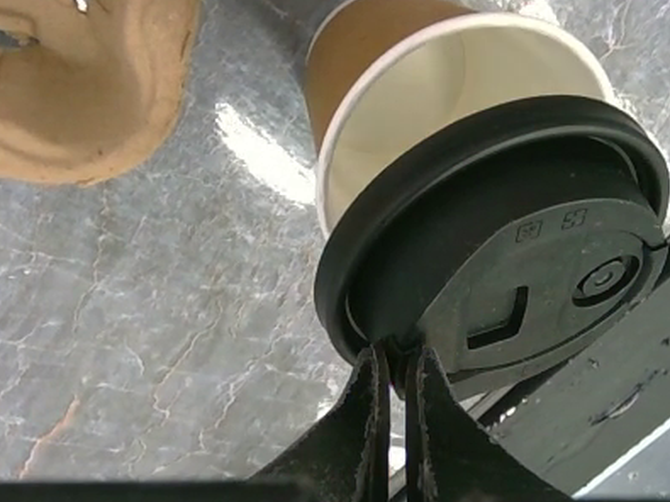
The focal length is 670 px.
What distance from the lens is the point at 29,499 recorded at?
0.115 ft

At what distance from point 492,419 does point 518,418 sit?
1.6 centimetres

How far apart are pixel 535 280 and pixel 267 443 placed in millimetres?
248

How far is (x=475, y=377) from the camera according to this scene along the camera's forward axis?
0.16 metres

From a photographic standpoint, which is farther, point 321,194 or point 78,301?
point 78,301

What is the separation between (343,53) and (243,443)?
229 mm

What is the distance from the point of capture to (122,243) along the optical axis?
27.4cm

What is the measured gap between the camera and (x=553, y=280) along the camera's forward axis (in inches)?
5.67

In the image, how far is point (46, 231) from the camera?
264mm

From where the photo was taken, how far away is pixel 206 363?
317 mm

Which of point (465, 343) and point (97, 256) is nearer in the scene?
point (465, 343)

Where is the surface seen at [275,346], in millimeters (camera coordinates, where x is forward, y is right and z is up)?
(320, -28, -46)

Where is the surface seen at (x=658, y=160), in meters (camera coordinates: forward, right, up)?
(0.142, 0.072, 0.020)

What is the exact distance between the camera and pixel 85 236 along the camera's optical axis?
0.27 meters

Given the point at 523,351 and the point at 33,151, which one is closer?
the point at 523,351

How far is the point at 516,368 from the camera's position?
0.550 feet

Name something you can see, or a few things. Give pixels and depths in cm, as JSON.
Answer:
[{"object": "tan pulp carrier", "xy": [16, 19], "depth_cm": 21.9}]

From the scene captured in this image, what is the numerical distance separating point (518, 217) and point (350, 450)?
58 mm
